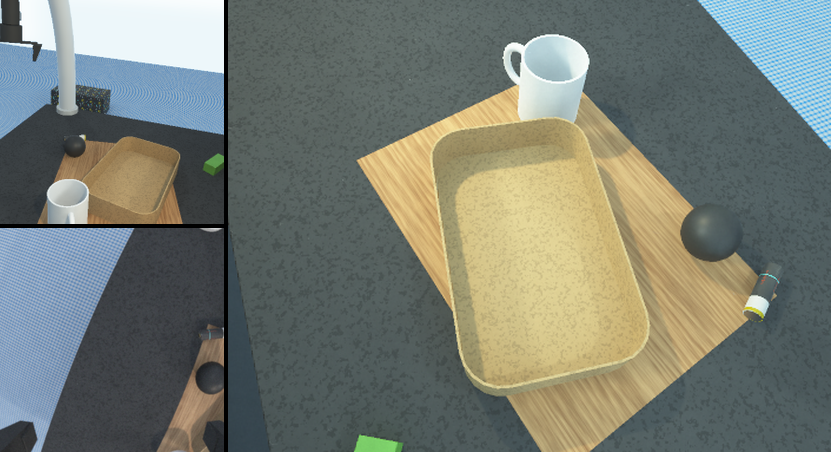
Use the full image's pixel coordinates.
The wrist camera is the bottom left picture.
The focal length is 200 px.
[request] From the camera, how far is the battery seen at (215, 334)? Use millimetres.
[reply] 341
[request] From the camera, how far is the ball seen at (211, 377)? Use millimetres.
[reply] 321
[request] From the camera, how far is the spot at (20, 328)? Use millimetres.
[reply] 1105
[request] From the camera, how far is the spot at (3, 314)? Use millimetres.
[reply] 1094
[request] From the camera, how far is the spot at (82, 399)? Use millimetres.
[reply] 417
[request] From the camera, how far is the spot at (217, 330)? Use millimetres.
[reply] 342
